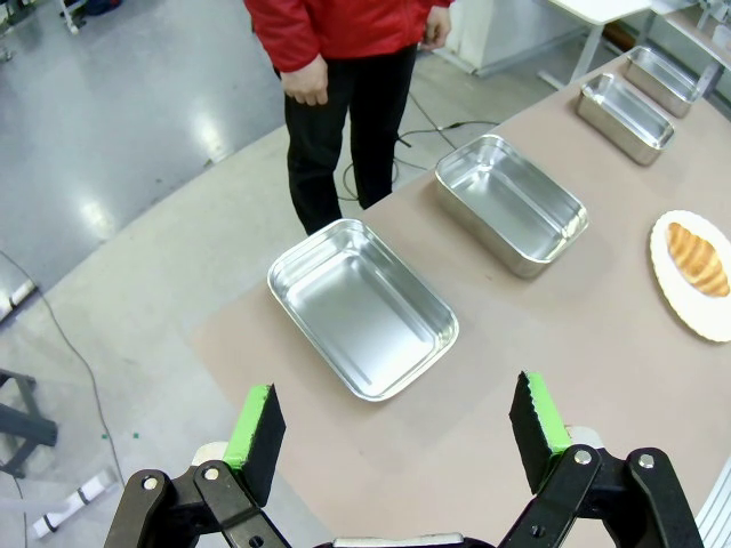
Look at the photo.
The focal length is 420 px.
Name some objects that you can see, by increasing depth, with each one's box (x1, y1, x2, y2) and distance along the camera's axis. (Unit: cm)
white plate: [650, 210, 731, 342], 44.5 cm
croissant: [667, 223, 731, 297], 45.8 cm
silver metal tray: [268, 219, 458, 401], 45.8 cm
silver metal tray: [436, 135, 588, 279], 52.9 cm
silver metal tray: [577, 74, 675, 166], 64.8 cm
silver metal tray: [626, 47, 700, 118], 71.6 cm
gray stool: [0, 369, 57, 478], 105.4 cm

